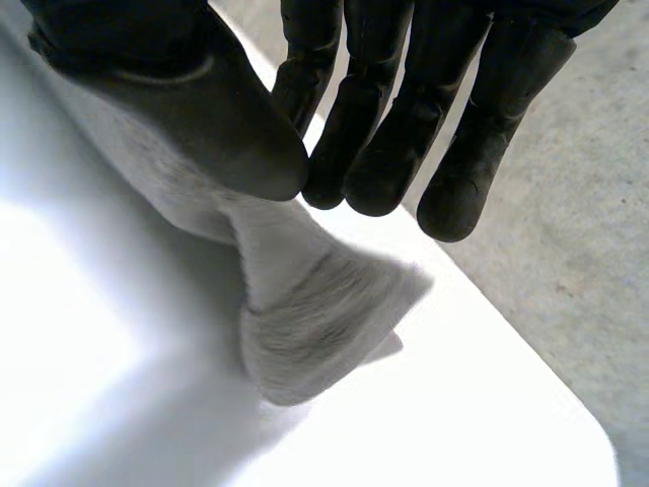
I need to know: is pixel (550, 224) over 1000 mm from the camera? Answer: No
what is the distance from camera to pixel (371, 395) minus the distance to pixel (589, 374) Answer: -283 mm
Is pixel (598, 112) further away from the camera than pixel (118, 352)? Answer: Yes
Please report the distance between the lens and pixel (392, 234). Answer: 630 mm
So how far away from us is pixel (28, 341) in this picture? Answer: 242 mm
